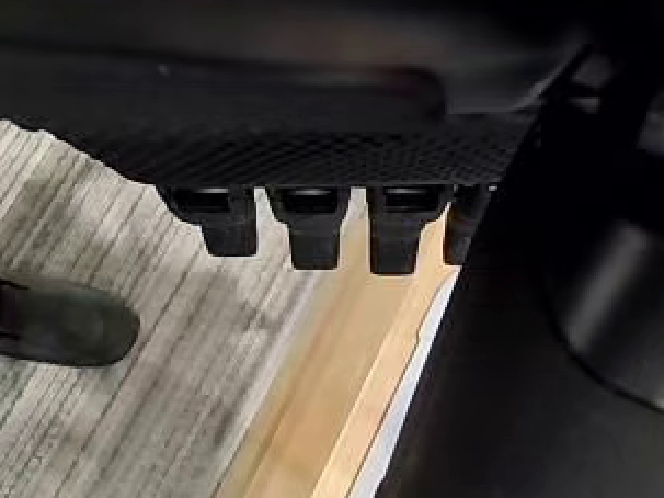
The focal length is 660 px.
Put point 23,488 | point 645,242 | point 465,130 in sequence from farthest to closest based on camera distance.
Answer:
point 23,488, point 465,130, point 645,242

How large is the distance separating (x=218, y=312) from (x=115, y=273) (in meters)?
0.089

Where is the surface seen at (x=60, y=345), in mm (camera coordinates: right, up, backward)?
(-205, -74, -509)

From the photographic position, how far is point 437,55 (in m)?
0.055

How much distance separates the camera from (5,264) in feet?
1.746

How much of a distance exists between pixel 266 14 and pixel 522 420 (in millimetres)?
40

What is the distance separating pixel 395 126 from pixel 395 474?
1.50 inches

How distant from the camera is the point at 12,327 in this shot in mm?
493

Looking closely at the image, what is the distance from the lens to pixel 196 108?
0.064 meters

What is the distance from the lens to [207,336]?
570 mm

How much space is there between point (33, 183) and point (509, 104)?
1.789 feet

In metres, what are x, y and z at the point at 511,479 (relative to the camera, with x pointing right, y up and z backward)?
(0.017, -0.021, -0.059)

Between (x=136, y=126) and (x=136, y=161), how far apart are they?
22mm

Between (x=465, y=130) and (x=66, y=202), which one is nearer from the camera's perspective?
(x=465, y=130)

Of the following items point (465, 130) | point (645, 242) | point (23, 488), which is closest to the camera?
point (645, 242)

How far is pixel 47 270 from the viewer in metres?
0.539

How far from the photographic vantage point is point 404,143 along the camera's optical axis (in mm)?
80

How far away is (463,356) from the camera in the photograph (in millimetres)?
63

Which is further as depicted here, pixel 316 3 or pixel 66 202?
pixel 66 202

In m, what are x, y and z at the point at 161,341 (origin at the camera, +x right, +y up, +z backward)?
(-0.142, -0.078, -0.558)

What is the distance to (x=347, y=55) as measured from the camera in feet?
0.182

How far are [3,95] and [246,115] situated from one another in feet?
0.071
